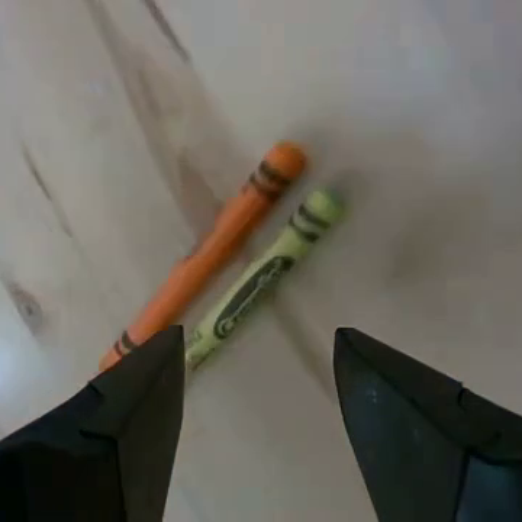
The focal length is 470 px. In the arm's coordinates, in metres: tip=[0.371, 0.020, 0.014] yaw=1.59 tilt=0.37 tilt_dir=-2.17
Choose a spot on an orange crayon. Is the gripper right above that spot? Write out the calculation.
Orange crayon: at (245, 210)
Going straight down, the gripper lands at: (276, 328)
Error right in the image ≈ -0.006 m
Error up in the image ≈ 0.031 m
Image right, in the arm's axes = (cos(yaw), sin(yaw)) = (cos(1.59), sin(1.59)) = (-0.019, 1.000)
Image up, in the arm's axes = (-sin(yaw), cos(yaw)) = (-1.000, -0.019)
Move = error right · image right + error up · image up = -0.006 · (-0.019, 1.000) + 0.031 · (-1.000, -0.019) = (-0.031, -0.007) m
Target = tip + move = (0.371, 0.020) + (-0.031, -0.007) = (0.340, 0.013) m
Length of the move = √((-0.031)² + (-0.007)²) = 0.032 m
Lined up (within 0.02 m)? 0.032 ≥ 0.02, so no
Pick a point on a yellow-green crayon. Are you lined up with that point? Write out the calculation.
Yellow-green crayon: at (319, 212)
Going straight down, the gripper lands at: (276, 328)
Error right in the image ≈ 0.011 m
Error up in the image ≈ 0.031 m
Image right, in the arm's axes = (cos(yaw), sin(yaw)) = (cos(1.59), sin(1.59)) = (-0.019, 1.000)
Image up, in the arm's axes = (-sin(yaw), cos(yaw)) = (-1.000, -0.019)
Move = error right · image right + error up · image up = 0.011 · (-0.019, 1.000) + 0.031 · (-1.000, -0.019) = (-0.031, 0.010) m
Target = tip + move = (0.371, 0.020) + (-0.031, 0.010) = (0.340, 0.030) m
Length of the move = √((-0.031)² + 0.010²) = 0.033 m
Lined up (within 0.02 m)? 0.033 ≥ 0.02, so no
